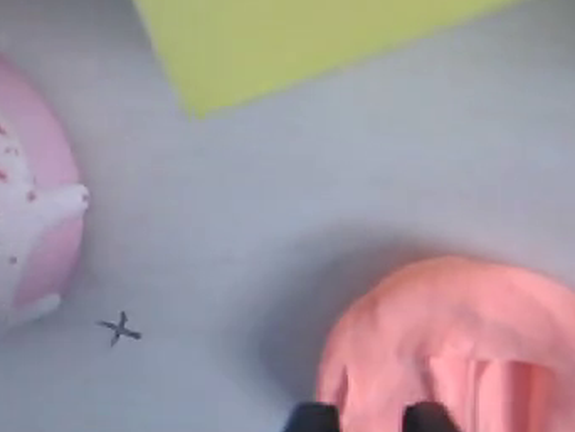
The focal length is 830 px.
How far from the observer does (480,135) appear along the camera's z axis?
0.15m

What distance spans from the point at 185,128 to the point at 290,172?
24 millimetres

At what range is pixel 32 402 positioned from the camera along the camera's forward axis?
0.20m

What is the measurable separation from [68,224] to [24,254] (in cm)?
1.5

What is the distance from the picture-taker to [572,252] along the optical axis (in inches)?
6.01

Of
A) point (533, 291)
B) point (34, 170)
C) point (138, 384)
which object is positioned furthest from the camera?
point (138, 384)

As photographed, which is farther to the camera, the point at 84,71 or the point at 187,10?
the point at 84,71

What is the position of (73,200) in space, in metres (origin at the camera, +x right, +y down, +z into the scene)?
(-0.044, -0.003, 0.176)

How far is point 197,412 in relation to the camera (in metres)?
0.19

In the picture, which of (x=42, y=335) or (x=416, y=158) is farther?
(x=42, y=335)

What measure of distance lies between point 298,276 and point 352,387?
0.088ft

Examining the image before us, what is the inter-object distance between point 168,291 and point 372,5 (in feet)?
0.35

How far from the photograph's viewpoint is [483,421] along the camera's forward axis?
0.509ft

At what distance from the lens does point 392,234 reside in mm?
164

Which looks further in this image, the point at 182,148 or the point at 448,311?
the point at 182,148

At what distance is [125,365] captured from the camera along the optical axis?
19.4 centimetres

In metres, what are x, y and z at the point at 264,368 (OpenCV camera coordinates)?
(-0.005, 0.034, 0.182)

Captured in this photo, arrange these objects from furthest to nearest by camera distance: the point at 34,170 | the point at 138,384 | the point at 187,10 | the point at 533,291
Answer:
the point at 138,384 > the point at 34,170 > the point at 533,291 > the point at 187,10

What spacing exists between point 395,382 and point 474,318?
0.02 m

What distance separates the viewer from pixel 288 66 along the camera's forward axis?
0.322ft

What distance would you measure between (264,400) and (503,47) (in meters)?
0.09

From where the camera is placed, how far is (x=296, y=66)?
0.10 metres

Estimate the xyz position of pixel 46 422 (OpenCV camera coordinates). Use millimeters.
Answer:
(-57, 50, 205)
